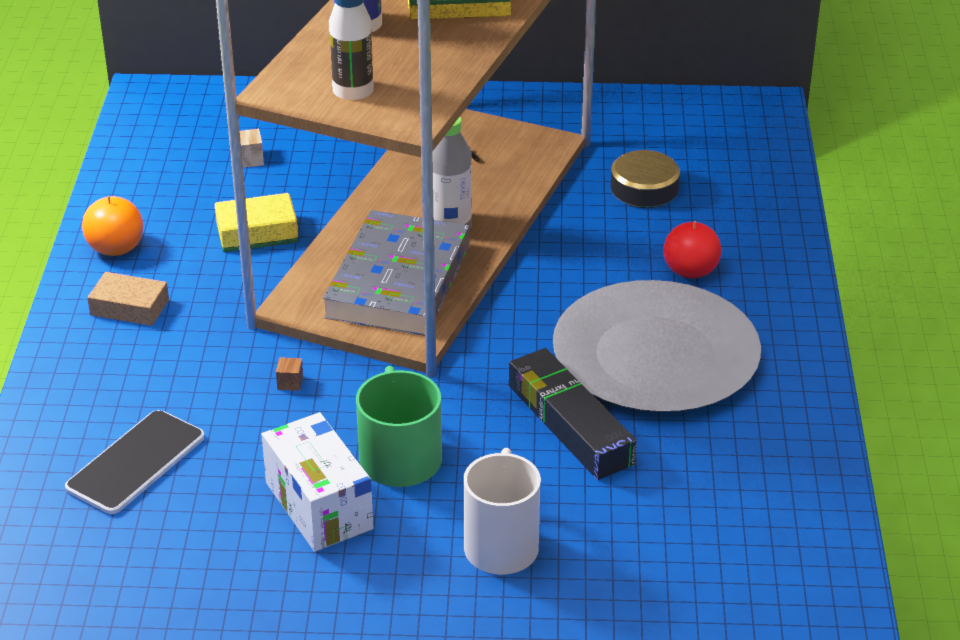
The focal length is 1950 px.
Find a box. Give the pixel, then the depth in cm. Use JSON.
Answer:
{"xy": [318, 481], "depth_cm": 191.4}

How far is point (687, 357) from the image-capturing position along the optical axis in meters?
2.169

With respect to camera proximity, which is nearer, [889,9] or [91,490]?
[91,490]

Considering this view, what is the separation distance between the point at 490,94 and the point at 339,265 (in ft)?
1.444

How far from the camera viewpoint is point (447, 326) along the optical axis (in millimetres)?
2196

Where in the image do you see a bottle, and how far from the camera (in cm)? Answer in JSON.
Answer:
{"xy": [452, 178], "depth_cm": 227.7}

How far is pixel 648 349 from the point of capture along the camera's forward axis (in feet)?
7.151

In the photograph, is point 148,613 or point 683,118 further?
point 683,118

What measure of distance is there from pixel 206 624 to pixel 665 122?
1021 millimetres

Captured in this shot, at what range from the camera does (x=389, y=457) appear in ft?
6.515

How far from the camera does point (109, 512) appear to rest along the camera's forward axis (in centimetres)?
197.5

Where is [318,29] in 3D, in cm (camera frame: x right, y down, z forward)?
(-17.9, -32.1, 215.2)

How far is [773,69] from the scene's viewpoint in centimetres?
261.6

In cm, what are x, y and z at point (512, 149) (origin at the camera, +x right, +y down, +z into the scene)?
(4.1, -21.7, 248.0)

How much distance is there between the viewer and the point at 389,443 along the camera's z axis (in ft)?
6.475

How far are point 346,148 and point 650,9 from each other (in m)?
0.443

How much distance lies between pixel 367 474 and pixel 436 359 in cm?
19.2

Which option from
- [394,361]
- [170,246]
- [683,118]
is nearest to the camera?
[394,361]

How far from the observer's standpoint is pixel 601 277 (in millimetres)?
2291
